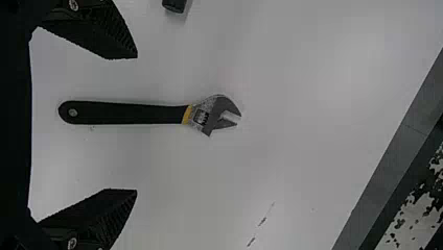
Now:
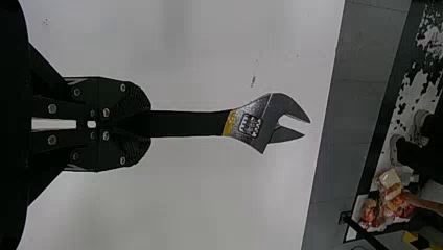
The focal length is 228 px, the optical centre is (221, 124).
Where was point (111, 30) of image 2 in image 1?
[147, 149]
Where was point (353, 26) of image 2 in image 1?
hidden
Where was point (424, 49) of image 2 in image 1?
[435, 174]
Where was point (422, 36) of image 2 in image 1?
[436, 162]
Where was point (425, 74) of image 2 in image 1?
[431, 198]
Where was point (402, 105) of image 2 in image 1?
[401, 220]
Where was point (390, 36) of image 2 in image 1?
[405, 152]
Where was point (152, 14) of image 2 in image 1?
[190, 144]
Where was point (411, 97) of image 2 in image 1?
[412, 215]
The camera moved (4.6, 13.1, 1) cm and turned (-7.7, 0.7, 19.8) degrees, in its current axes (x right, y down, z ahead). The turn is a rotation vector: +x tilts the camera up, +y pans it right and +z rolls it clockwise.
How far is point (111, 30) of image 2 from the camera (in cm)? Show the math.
In image 1: (147, 149)
Lens distortion: small
With the camera's turn undone = (147, 149) rotated by (7.7, -0.7, -19.8) degrees = (152, 143)
Shift in y = 143 - 30 = 113 px
Pixels from centre = 143 - 124 = 19 px
Depth = (focal length × move down - pixels from centre × move ahead) / shift = (228 × 13.1 - 19 × 1) / 113 = (2986.8 - 19) / 113 = 2967.8 / 113 = 26.3 cm
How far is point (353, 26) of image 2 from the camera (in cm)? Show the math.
In image 1: hidden, so can't triangulate
Depth ≈ 120.2 cm
